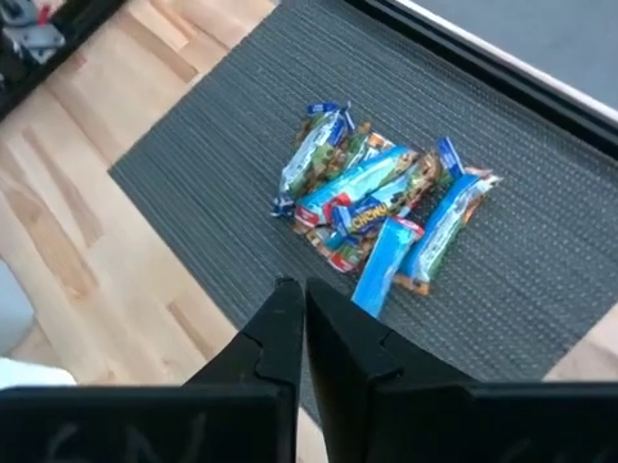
Which sits in front relative to the camera, the spot at pixel (524, 308) or the spot at pixel (116, 54)? -> The spot at pixel (524, 308).
Next: depth of the spot at pixel (477, 230) minus depth of the spot at pixel (331, 401). Round it. -> 32 cm.
What's the distance to the spot at pixel (39, 37) from the camera position? Round it. -> 57 cm.
